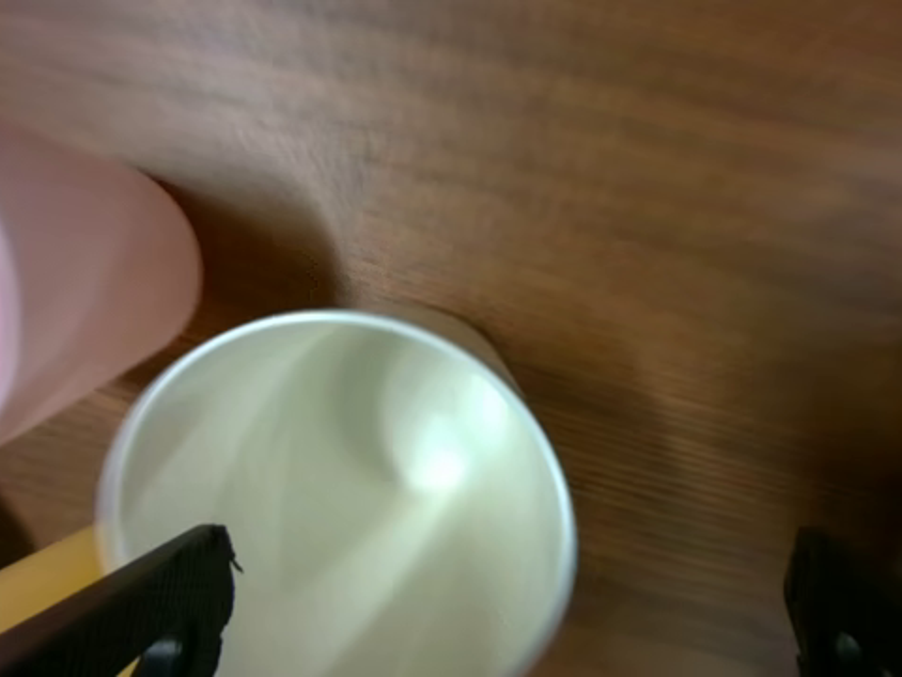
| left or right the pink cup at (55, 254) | left |
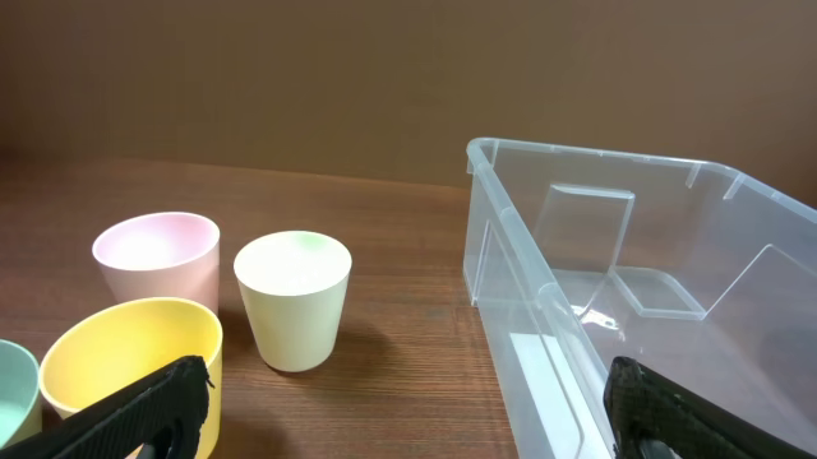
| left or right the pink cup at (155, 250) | left |
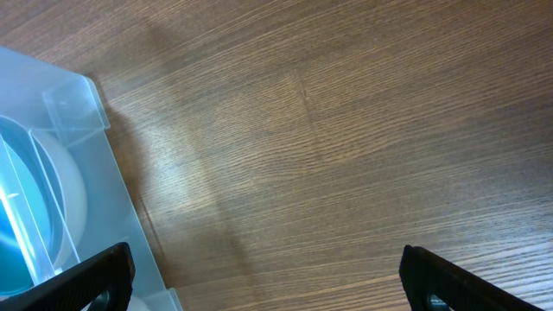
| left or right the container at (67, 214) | left |
